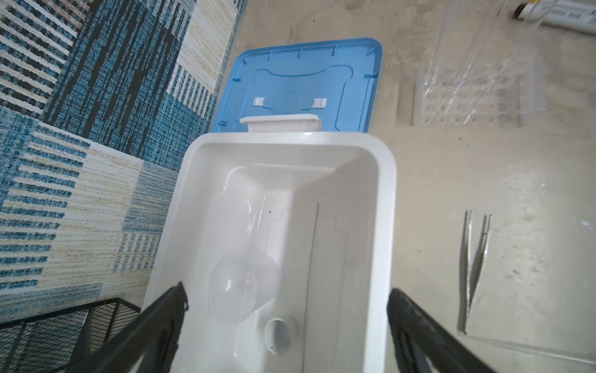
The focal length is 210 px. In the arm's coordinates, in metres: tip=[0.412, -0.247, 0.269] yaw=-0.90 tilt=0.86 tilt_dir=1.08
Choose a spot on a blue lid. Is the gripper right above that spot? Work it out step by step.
Blue lid: at (295, 74)
Going straight down, the gripper lands at: (353, 264)
Error right in the image ≈ -0.085 m
Error up in the image ≈ 0.350 m
Image right, in the arm's axes = (cos(yaw), sin(yaw)) = (cos(-0.90), sin(-0.90)) = (0.622, -0.783)
Image up, in the arm's axes = (-sin(yaw), cos(yaw)) = (0.783, 0.622)
Move = error right × image right + error up × image up = -0.085 × (0.622, -0.783) + 0.350 × (0.783, 0.622) = (0.221, 0.284) m
Target = tip + move = (0.412, -0.247) + (0.221, 0.284) = (0.633, 0.037) m
Length of the move = √(0.221² + 0.284²) = 0.360 m
Lined up (within 0.02 m)? 0.360 ≥ 0.02, so no
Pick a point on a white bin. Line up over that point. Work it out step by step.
White bin: at (255, 183)
Going straight down, the gripper lands at: (353, 264)
Error right in the image ≈ -0.151 m
Error up in the image ≈ 0.125 m
Image right, in the arm's axes = (cos(yaw), sin(yaw)) = (cos(-0.90), sin(-0.90)) = (0.622, -0.783)
Image up, in the arm's axes = (-sin(yaw), cos(yaw)) = (0.783, 0.622)
Move = error right × image right + error up × image up = -0.151 × (0.622, -0.783) + 0.125 × (0.783, 0.622) = (0.004, 0.196) m
Target = tip + move = (0.412, -0.247) + (0.004, 0.196) = (0.416, -0.051) m
Length of the move = √(0.004² + 0.196²) = 0.196 m
Lined up already (within 0.02 m)? 0.196 ≥ 0.02, so no
